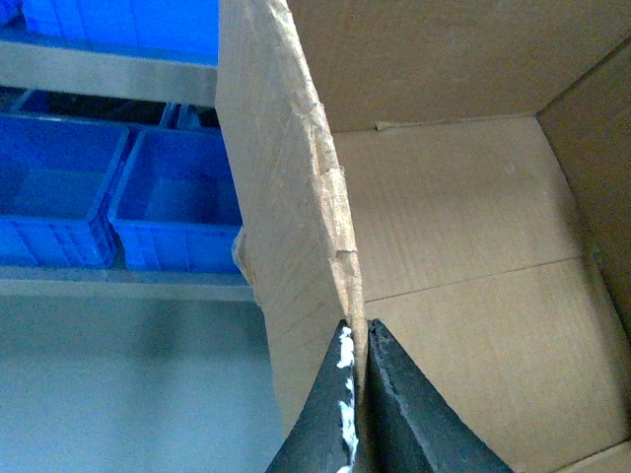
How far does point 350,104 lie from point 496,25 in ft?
0.365

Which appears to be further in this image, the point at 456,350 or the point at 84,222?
the point at 84,222

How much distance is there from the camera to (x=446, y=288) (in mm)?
313

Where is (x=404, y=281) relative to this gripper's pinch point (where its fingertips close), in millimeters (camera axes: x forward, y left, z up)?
(207, -52, -5)

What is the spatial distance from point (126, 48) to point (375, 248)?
1.483ft

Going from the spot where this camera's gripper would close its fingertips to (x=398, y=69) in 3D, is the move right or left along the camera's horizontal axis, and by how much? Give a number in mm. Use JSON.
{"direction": "right", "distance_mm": 44}

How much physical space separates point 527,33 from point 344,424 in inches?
12.27

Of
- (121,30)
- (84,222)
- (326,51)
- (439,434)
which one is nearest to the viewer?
(439,434)

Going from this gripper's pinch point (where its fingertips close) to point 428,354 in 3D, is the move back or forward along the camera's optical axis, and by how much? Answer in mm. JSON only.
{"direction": "forward", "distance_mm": 191}

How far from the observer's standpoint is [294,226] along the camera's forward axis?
0.130 meters

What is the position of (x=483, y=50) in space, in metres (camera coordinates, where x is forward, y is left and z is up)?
(0.286, -0.114, 0.141)

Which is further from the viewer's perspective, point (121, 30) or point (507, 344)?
point (121, 30)

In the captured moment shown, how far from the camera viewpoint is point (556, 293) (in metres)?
0.336

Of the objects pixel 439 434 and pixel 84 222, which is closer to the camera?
pixel 439 434

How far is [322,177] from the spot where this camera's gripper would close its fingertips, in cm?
4.2

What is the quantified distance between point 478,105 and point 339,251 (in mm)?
317

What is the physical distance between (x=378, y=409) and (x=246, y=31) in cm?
14.1

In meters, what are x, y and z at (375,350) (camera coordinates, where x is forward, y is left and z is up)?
(0.084, -0.011, -0.022)

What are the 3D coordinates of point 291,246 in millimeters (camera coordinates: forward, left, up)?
(136, 11, 0)

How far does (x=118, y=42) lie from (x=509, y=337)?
59.0 cm

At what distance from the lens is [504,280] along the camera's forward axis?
327 mm

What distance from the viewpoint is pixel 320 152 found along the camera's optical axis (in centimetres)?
10.8

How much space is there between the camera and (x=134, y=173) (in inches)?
34.91

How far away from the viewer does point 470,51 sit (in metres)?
0.285

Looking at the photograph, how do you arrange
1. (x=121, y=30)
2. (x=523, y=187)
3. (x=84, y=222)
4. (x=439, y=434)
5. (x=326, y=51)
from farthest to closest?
(x=84, y=222) → (x=121, y=30) → (x=523, y=187) → (x=326, y=51) → (x=439, y=434)

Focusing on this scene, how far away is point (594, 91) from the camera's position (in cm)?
33.9

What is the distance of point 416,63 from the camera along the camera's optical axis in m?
0.283
